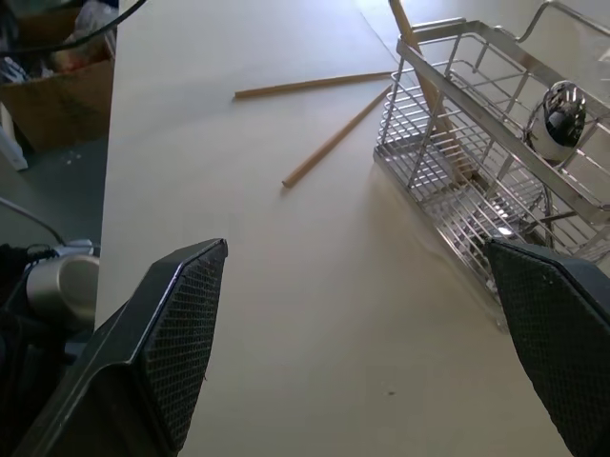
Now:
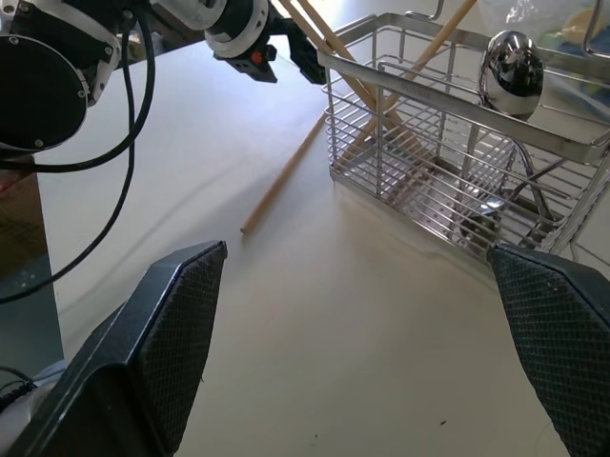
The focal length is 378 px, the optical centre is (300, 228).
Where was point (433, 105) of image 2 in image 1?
[482, 126]
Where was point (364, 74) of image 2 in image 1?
[432, 76]
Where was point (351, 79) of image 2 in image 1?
[420, 75]
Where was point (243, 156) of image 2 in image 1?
[301, 112]
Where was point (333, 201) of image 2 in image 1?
[367, 180]
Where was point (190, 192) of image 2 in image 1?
[243, 130]
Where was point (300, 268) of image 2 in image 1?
[317, 230]
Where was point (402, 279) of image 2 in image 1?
[402, 268]
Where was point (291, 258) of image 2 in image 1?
[312, 218]
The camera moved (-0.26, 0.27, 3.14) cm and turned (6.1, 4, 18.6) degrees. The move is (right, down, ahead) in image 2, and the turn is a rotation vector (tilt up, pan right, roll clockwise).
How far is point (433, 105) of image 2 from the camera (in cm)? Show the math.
Match in image 1: (482, 126)
Lens distortion: small
Without the rotation = (482, 126) rotated by (-6.1, -4, -18.6) degrees = (413, 124)
Disparity in x = 413 - 433 = -20 px
Pixels from centre = 413 - 300 = 113 px
Depth = (focal length * move right - pixels from centre * move ahead) / disparity = (378 * (-0.26) - 113 * 3.14) / (-20) = (-98.28 - 354.82) / (-20) = -453.1 / (-20) = 22.7 cm
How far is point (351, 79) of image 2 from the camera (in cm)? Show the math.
Match in image 1: (420, 75)
Lens distortion: small
Without the rotation = (420, 75) rotated by (-6.1, -4, -18.6) degrees = (342, 97)
Disparity in y = 97 - 79 = 18 px
Pixels from centre = 97 - 228 = -131 px
Depth = (focal length * move down - pixels from centre * move ahead) / disparity = (378 * 0.27 - (-131) * 3.14) / 18 = (102.06 - (-411.34)) / 18 = 513.4 / 18 = 28.5 cm
